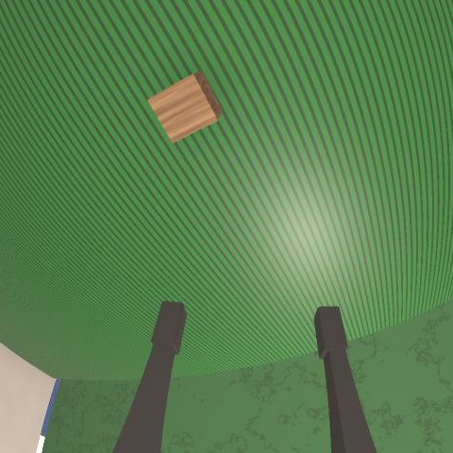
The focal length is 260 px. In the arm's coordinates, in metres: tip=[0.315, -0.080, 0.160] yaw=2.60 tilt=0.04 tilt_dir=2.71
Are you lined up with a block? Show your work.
Block: pixel (186, 107)
Going straight down, the gripper lands at: (247, 173)
Gap right in the picture ~ -0.043 m
Gap up in the picture ~ 0.070 m
Picture right, in the arm's axes = (cos(yaw), sin(yaw)) = (cos(2.60), sin(2.60)) = (-0.857, 0.516)
Picture up, in the arm's axes = (-sin(yaw), cos(yaw)) = (-0.516, -0.857)
Move = gap right * picture right + gap up * picture up = -0.043 * (-0.857, 0.516) + 0.070 * (-0.516, -0.857) = (0.001, -0.082) m
New position = tip + move = (0.315, -0.080) + (0.001, -0.082) = (0.316, -0.162) m
Length of the move = sqrt(0.001**2 + (-0.082)**2) = 0.082 m
Lined up (within 0.02 m)? 0.082 >= 0.02, so no
